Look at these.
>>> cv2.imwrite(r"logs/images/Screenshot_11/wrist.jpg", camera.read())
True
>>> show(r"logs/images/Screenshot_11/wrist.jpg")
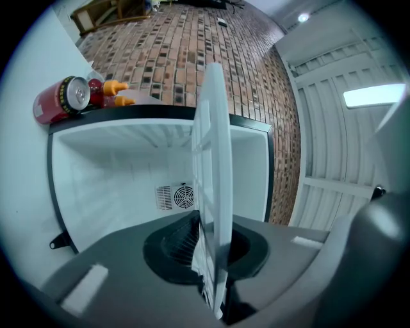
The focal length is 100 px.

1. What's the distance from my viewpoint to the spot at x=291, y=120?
829 mm.
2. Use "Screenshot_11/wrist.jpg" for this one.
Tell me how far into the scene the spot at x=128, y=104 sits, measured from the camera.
172 mm.
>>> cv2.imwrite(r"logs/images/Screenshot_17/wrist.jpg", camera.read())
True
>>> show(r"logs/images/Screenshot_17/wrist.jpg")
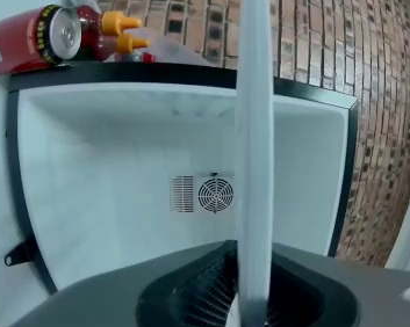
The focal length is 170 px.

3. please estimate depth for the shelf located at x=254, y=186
70 mm.
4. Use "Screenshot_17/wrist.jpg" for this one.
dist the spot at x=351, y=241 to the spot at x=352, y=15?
1161 mm.
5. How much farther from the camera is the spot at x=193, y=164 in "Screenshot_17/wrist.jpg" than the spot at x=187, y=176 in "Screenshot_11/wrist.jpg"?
57 mm.
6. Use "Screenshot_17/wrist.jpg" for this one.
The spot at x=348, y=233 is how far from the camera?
689 mm.
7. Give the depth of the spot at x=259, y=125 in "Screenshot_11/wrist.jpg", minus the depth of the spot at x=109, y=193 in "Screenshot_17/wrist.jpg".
-205 mm.
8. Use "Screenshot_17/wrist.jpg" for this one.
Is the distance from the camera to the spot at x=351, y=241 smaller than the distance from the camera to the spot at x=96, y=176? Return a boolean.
False
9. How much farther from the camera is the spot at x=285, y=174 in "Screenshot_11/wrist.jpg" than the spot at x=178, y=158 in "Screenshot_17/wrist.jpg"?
430 mm.
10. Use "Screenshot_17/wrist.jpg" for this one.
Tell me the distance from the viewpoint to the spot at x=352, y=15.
440 mm.
